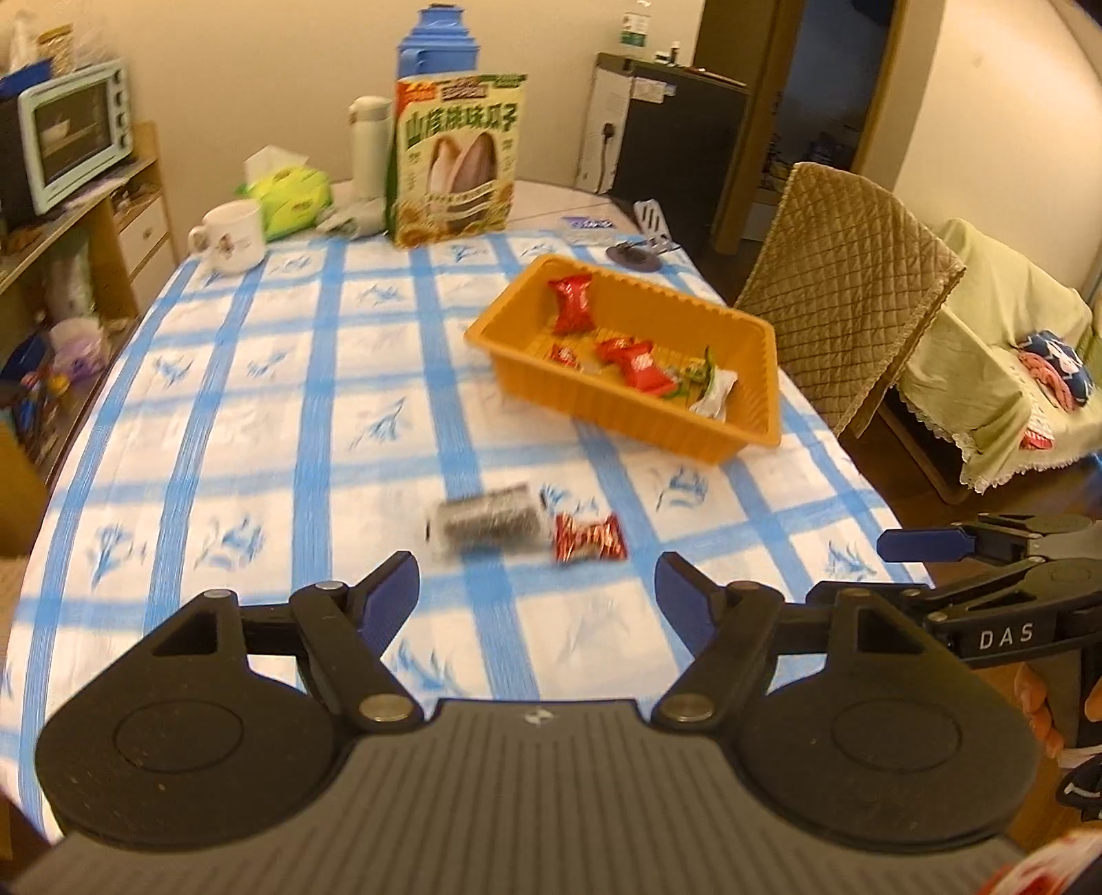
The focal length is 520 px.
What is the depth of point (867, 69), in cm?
268.0
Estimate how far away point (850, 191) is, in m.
0.79
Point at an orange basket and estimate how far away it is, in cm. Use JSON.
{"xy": [682, 324], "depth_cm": 54.8}
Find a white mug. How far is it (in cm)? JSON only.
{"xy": [227, 237], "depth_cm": 54.9}
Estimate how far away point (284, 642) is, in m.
0.08
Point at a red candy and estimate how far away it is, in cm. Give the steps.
Position in the image: (576, 318)
Edge pixels: (570, 276), (575, 333)
Size in pixels = sqrt((575 - 570)^2 + (333 - 276)^2) = 57 px
Physical size ≈ 6.3 cm
Depth = focal length * physical size / size in pixels = 520 * 6.3 / 57 = 57.5 cm
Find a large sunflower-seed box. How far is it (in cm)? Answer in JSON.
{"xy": [456, 125], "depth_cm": 58.6}
